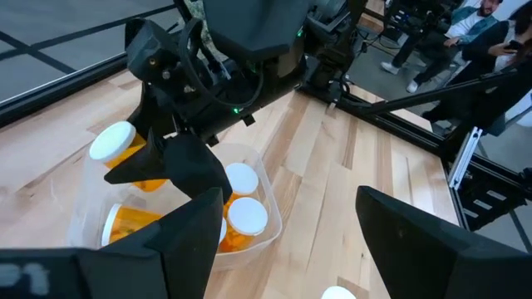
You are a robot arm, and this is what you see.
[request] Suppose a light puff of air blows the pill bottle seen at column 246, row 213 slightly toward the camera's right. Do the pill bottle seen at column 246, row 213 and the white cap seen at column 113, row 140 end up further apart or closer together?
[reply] further apart
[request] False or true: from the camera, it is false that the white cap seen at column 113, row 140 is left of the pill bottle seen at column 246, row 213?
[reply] false
